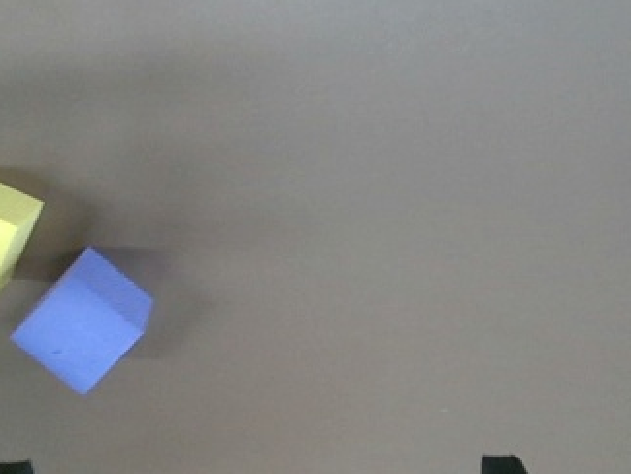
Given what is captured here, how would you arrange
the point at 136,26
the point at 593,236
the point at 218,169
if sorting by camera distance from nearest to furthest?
the point at 136,26 < the point at 218,169 < the point at 593,236

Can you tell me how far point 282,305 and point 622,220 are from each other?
257 mm

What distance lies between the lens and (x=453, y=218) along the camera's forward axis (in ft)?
1.774

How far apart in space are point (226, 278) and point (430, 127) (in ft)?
0.588

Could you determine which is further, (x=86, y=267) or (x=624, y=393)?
(x=624, y=393)

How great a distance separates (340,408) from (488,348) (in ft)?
0.396

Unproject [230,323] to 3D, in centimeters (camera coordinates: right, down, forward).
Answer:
(-6.2, 6.2, 55.0)

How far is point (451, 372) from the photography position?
0.577 meters

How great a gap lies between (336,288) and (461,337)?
0.337ft

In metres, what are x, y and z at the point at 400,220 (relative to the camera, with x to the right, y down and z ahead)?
(0.061, -0.012, 0.538)

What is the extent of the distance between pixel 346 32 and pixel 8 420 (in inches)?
14.68

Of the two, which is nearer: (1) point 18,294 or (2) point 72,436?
(1) point 18,294

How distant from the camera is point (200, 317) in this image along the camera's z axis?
0.547 m

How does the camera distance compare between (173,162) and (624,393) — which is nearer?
(173,162)

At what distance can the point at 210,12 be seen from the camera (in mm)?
484

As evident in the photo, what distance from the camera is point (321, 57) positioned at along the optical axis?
0.499m

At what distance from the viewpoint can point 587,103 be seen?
52.4 cm

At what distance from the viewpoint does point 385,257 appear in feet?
1.789

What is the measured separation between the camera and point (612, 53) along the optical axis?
51.5 centimetres

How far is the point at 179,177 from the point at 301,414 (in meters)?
0.204

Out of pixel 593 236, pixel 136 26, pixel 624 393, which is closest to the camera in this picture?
pixel 136 26

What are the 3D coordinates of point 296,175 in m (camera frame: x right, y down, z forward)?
(-0.014, -0.043, 0.522)

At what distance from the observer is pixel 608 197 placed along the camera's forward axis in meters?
0.546
